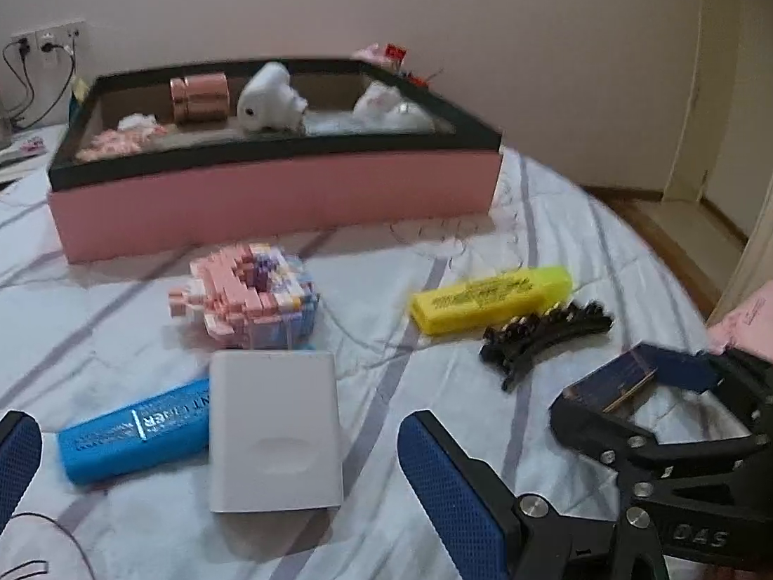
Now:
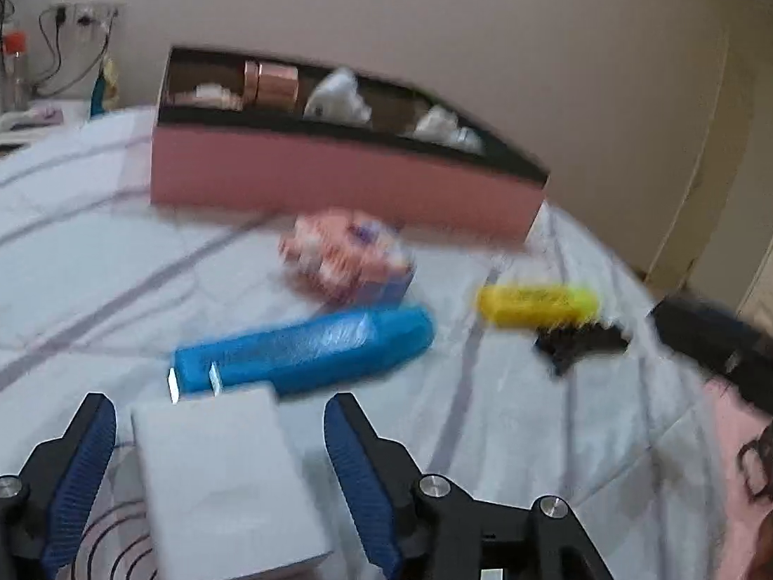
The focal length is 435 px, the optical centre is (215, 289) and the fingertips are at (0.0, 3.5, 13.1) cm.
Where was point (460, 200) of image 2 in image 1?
[397, 189]
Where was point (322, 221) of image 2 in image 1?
[211, 265]
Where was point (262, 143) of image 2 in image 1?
[165, 182]
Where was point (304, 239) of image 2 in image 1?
[195, 288]
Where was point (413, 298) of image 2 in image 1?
[326, 324]
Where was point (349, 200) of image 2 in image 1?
[270, 217]
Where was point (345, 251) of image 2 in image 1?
[225, 299]
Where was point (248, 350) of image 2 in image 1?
[115, 425]
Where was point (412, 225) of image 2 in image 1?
[346, 226]
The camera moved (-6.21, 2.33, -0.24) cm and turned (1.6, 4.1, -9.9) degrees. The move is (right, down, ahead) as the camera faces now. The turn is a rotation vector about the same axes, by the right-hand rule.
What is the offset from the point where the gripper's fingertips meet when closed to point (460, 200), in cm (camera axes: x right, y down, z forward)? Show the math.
In image 1: (397, 189)
Lens distortion: too large to triangulate
Depth ≈ 24.6 cm
Right of the camera ≈ 16.0 cm
Down from the camera ≈ -5.8 cm
Offset = (right, down, depth) - fingertips = (16.0, -5.8, 24.6) - (0.0, 3.5, 13.1) = (16.0, -9.3, 11.5) cm
If I closed now, would that point be between the fingertips? no
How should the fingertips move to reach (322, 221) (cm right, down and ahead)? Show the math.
In image 1: (211, 265)
Lens distortion: small
With the camera's turn undone = (211, 265) rotated by (-1.6, -4.1, 9.9) degrees = (183, 274)
Shift in x = 183 - 322 = -139 px
Pixels from centre = 183 - 215 = -32 px
Depth = (focal length × move right - pixels from centre × move ahead) / shift = (435 × (-6.21) - (-32) × (-0.24)) / (-139) = (-2701.35 - 7.68) / (-139) = -2709.03 / (-139) = 19.5 cm
Right of the camera ≈ 5.0 cm
Down from the camera ≈ -3.2 cm
Offset = (right, down, depth) - fingertips = (5.0, -3.2, 19.5) - (0.0, 3.5, 13.1) = (5.0, -6.7, 6.4) cm
If I closed now, would that point be between the fingertips? no
